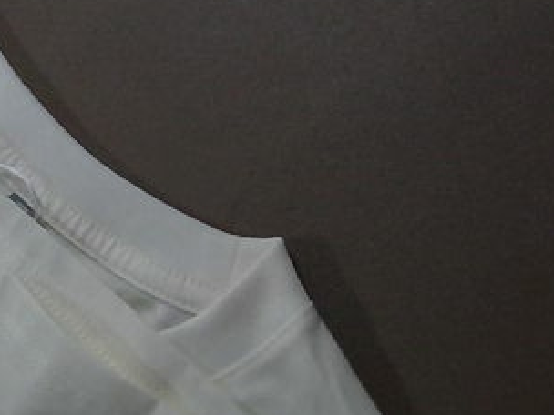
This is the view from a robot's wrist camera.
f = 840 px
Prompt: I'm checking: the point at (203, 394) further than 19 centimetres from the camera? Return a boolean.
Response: True

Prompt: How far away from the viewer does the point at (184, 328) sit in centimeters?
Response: 26.5

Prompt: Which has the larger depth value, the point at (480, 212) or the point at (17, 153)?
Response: point at (17, 153)

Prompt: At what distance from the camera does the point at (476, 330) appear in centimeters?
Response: 24.3

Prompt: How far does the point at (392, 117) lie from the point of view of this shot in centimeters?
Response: 26.2

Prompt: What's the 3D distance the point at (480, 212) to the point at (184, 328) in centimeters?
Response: 9.7

